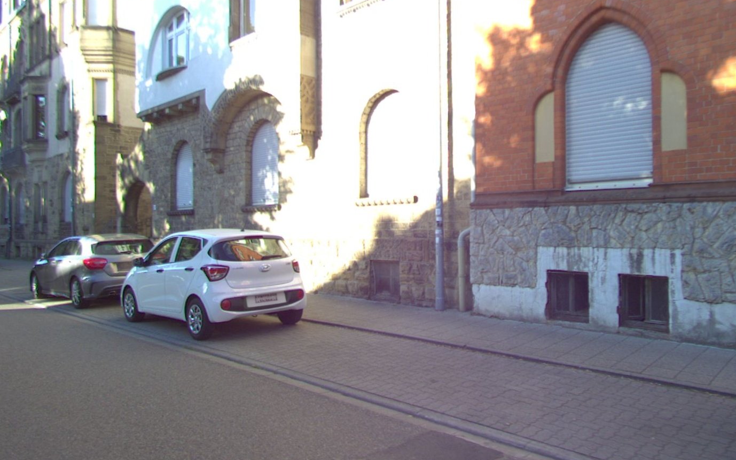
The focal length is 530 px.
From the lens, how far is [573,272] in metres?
7.13

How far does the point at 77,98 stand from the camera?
2233cm

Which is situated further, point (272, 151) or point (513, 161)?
point (272, 151)

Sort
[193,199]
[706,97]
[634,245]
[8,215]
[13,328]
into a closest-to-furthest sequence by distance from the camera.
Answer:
1. [706,97]
2. [634,245]
3. [13,328]
4. [193,199]
5. [8,215]

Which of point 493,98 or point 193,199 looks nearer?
point 493,98

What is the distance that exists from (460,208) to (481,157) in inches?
39.3

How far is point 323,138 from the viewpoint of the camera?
37.4 ft

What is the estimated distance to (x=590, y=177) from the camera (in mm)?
7211

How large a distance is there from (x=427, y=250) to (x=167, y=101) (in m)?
10.0

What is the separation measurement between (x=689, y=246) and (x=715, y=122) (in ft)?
4.72

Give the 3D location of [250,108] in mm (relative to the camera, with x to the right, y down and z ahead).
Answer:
(-2901, -2924, 13367)

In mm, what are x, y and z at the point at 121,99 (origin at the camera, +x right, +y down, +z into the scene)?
(-9760, -5076, 21780)

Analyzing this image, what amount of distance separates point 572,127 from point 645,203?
1554 mm

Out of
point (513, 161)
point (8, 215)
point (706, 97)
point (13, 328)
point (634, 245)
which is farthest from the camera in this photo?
point (8, 215)

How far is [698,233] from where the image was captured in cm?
603

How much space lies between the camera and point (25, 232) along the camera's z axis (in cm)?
2777

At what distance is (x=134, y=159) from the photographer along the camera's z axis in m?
18.3

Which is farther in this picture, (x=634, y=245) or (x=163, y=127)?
(x=163, y=127)

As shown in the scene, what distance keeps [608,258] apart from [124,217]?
17.0 meters

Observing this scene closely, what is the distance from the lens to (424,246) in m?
9.34

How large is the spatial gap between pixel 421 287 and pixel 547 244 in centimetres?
270

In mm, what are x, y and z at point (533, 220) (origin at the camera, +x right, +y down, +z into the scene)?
(2401, -123, 7559)

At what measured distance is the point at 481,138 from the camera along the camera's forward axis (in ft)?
27.1
